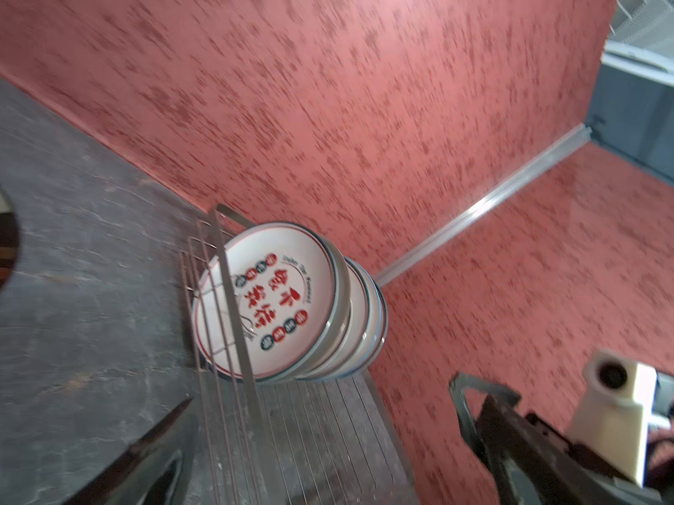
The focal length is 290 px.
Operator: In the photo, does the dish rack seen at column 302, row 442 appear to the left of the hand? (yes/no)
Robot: Yes.
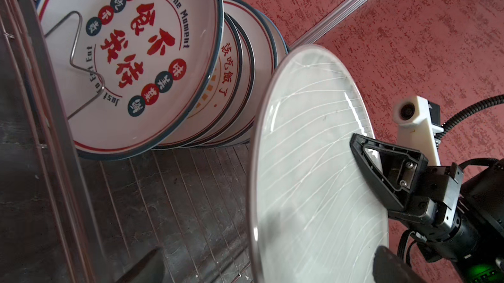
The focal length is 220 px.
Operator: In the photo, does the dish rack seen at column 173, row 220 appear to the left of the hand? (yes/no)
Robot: Yes.
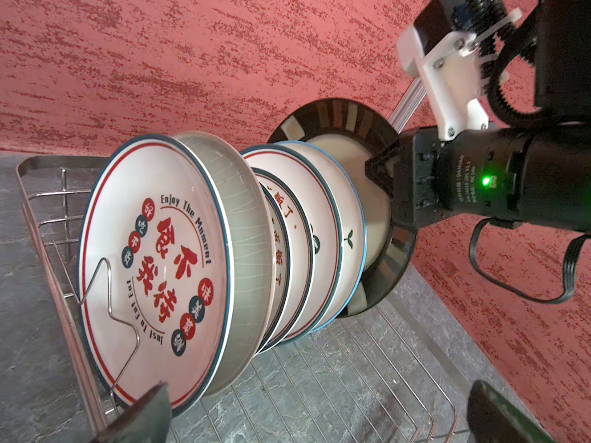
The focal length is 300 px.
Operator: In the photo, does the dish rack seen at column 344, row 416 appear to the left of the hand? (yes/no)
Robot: No.
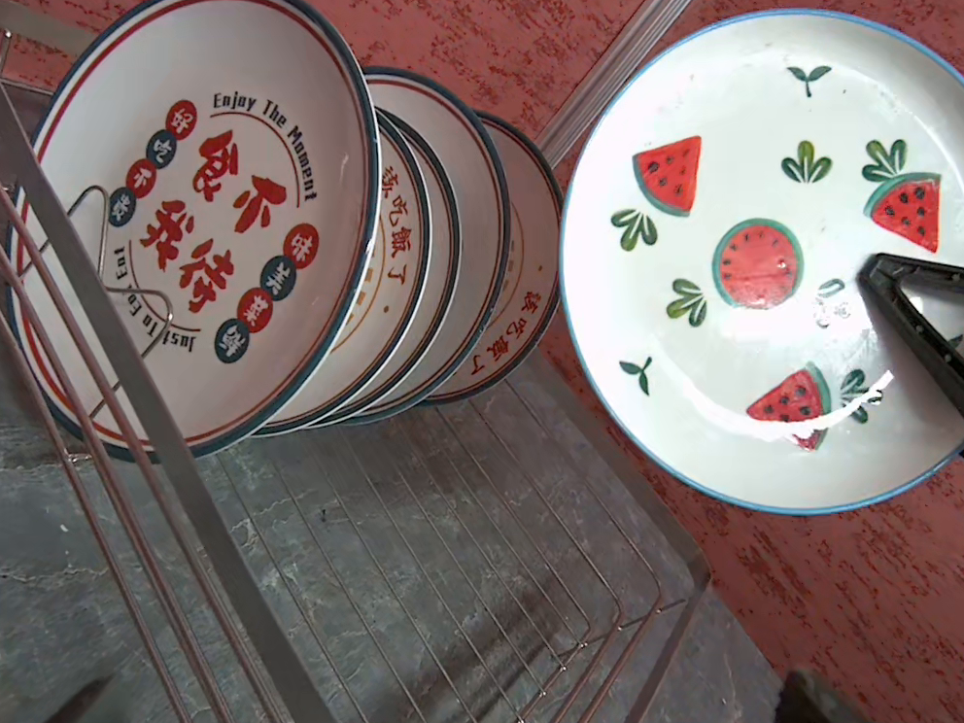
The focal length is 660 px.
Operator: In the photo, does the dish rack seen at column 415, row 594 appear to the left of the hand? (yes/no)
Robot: Yes.
